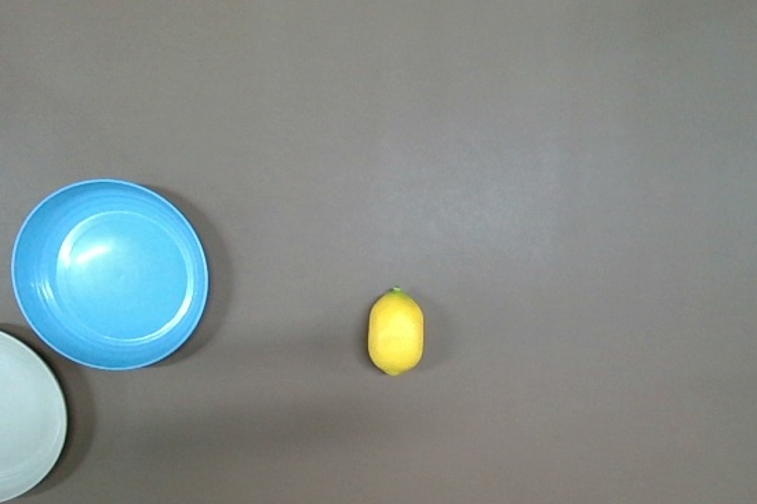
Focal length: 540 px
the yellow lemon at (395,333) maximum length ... 4 inches.
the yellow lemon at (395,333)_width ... 2 inches.
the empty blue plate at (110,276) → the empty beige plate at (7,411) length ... 7 inches.
